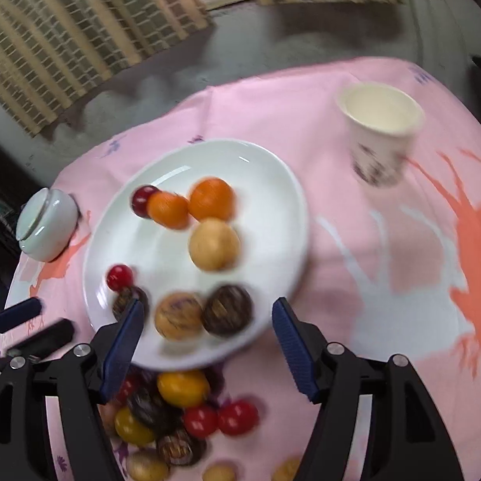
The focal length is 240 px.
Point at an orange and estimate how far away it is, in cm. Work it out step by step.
Location: (211, 198)
Endpoints: (189, 199), (234, 199)
Span in pixels = 234 - 189 = 45 px
Actual span ≈ 4.3 cm
Depth = focal length · actual span / span in pixels = 240 · 4.3 / 45 = 22.9 cm
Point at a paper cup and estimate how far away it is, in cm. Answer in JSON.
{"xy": [386, 119], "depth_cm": 14.8}
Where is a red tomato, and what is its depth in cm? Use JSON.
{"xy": [237, 418], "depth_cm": 13.4}
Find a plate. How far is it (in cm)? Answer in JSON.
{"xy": [269, 223], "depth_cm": 21.6}
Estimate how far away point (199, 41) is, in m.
0.586
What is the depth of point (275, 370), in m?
0.159
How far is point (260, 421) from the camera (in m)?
0.144
